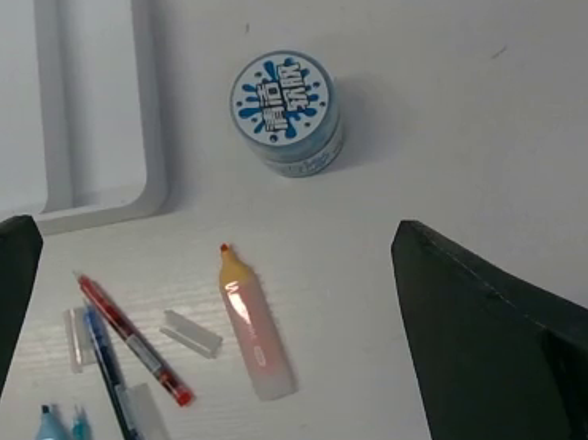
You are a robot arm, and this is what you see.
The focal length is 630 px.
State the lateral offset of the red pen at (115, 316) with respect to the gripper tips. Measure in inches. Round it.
Left 3 inches.
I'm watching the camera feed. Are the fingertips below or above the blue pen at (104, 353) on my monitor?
In the photo, the fingertips are above the blue pen at (104, 353).
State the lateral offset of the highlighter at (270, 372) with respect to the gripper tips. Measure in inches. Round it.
Right 1 inch.
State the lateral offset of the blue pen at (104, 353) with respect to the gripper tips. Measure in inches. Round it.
Left 3 inches.
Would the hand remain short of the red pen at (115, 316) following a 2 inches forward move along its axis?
Yes.
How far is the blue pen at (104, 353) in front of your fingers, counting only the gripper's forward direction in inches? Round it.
4 inches.
